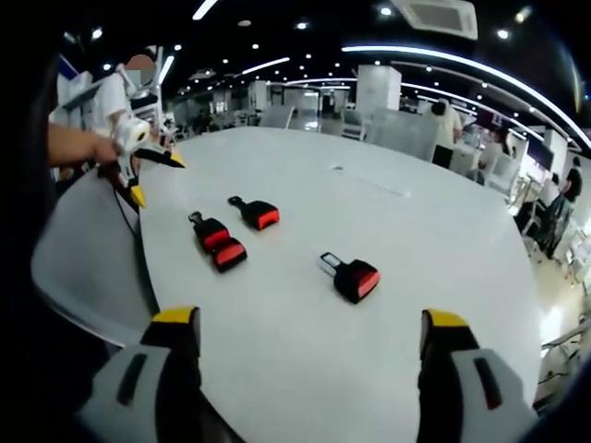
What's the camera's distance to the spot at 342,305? 22.7 cm
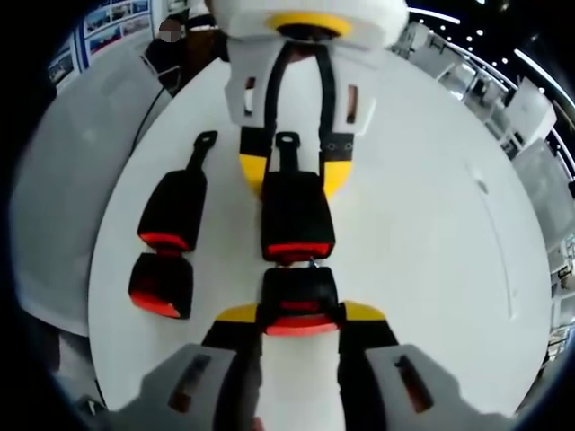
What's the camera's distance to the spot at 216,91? 27.7 cm
